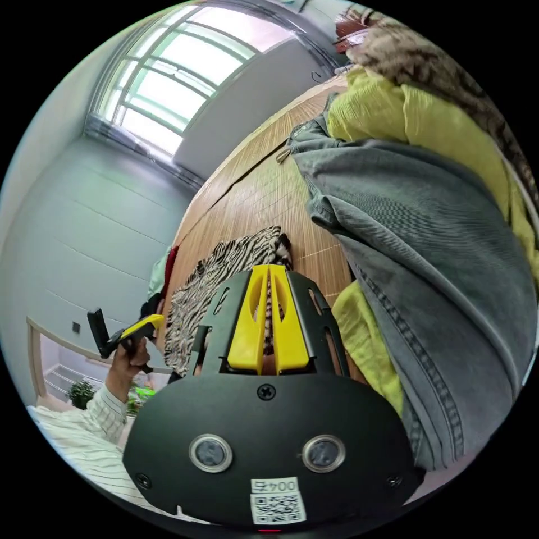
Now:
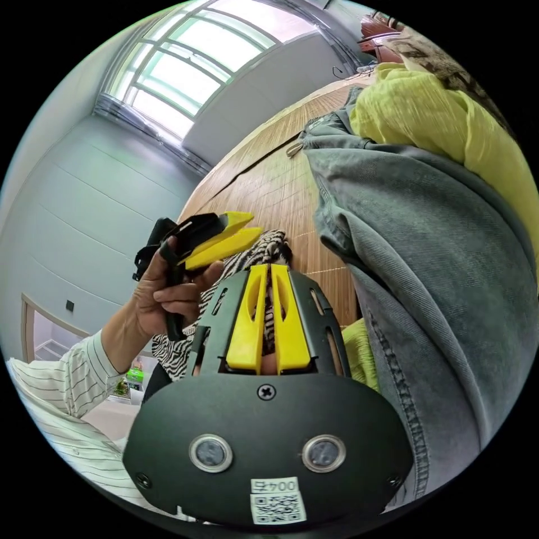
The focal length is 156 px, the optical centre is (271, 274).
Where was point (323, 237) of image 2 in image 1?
[313, 217]
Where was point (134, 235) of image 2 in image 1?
[134, 253]
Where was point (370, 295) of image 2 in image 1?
[355, 252]
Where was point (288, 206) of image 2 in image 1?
[282, 205]
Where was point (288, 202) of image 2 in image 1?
[283, 202]
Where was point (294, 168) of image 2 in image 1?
[284, 172]
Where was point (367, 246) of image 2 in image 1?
[345, 214]
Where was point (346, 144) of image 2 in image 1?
[324, 145]
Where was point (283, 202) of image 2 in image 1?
[278, 203]
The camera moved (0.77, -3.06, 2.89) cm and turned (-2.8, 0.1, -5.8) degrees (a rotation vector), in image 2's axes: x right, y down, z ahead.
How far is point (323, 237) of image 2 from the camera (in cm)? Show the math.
Match in image 1: (313, 217)
Lens distortion: small
With the camera's turn undone = (313, 217) rotated by (2.8, -0.1, 5.8) degrees = (320, 213)
Disparity in y = 213 - 237 = -24 px
Pixels from centre = 213 - 274 = -61 px
Depth = (focal length * move down - pixels from centre * move ahead) / disparity = (156 * (-3.06) - (-61) * 2.89) / (-24) = (-477.36 - (-176.29)) / (-24) = -301.07 / (-24) = 12.5 cm
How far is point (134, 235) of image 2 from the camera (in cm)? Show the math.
Match in image 1: (134, 253)
Lens distortion: too large to triangulate
Depth: about 124.0 cm
